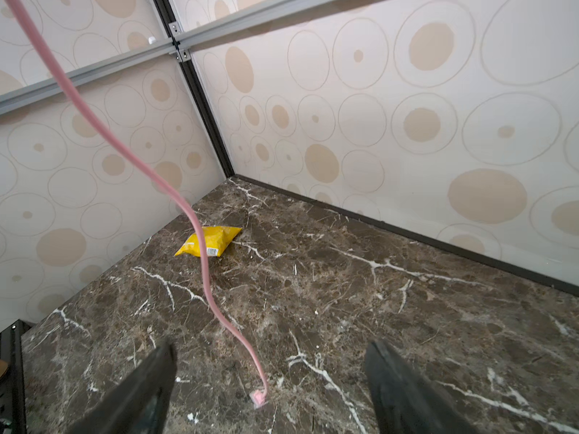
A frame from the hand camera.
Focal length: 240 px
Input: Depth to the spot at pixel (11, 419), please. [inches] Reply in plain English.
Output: The z-distance from the camera to the spot at pixel (11, 419) is 15.9 inches.
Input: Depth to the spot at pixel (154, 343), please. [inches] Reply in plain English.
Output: The z-distance from the camera to the spot at pixel (154, 343) is 18.5 inches.
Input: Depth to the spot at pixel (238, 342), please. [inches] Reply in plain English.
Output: The z-distance from the camera to the spot at pixel (238, 342) is 17.3 inches.
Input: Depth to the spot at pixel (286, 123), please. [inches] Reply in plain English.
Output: The z-distance from the camera to the spot at pixel (286, 123) is 25.1 inches.
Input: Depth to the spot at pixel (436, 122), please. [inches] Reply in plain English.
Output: The z-distance from the camera to the spot at pixel (436, 122) is 16.6 inches.
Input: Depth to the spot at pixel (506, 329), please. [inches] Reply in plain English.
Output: The z-distance from the camera to the spot at pixel (506, 329) is 14.9 inches.
